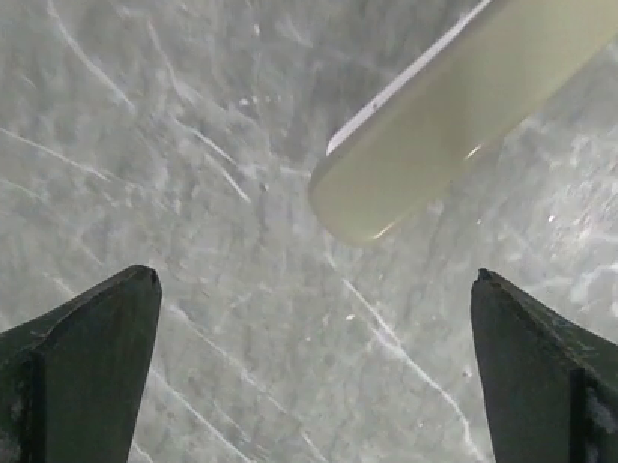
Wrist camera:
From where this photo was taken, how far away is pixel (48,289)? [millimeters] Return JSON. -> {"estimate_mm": 299}
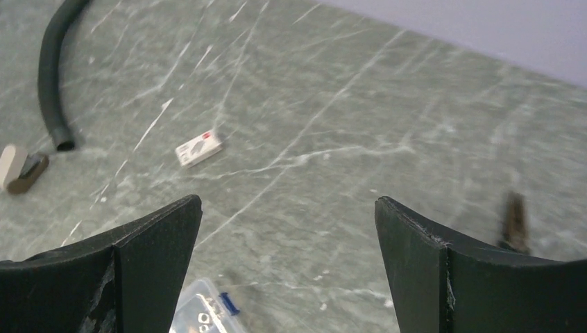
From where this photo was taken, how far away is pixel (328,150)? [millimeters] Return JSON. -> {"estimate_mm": 416}
